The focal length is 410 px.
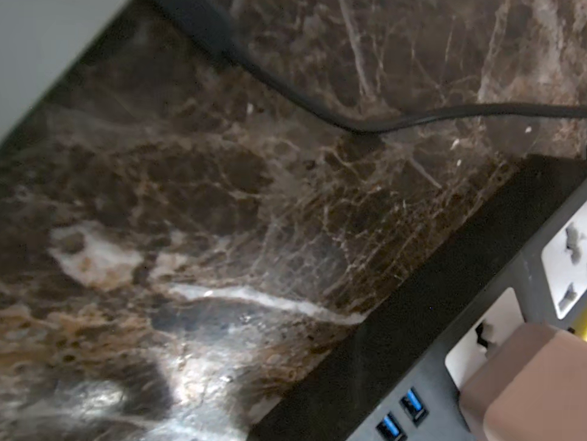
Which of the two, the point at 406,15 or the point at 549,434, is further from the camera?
the point at 406,15

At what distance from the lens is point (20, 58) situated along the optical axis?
8.7 centimetres

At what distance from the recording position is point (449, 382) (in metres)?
0.115

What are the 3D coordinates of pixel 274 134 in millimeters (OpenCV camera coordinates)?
(-4, -21, 116)

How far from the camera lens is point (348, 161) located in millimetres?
125

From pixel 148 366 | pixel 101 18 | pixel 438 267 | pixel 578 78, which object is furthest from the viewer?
pixel 578 78

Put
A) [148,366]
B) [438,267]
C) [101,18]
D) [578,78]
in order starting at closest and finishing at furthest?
[101,18], [148,366], [438,267], [578,78]

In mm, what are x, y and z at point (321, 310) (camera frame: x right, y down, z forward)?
(9, 27, 130)

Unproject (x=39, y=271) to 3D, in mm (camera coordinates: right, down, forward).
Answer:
(-52, 11, 104)

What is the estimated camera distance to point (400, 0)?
0.123 m

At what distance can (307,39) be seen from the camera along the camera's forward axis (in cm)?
11.6

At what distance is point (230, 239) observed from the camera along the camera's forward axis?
117 millimetres

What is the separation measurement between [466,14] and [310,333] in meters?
0.110

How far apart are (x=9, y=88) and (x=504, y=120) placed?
0.139 metres

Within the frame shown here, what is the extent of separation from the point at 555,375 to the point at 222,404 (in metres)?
0.098

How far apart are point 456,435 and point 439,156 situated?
89 millimetres

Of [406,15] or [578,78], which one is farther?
[578,78]

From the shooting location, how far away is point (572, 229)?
4.97 inches

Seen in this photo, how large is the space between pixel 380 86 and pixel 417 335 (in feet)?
0.234

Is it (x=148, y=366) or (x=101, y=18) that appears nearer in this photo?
(x=101, y=18)

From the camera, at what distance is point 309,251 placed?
0.412 ft

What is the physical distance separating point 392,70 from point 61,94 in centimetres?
8.1

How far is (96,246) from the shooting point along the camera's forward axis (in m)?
0.107
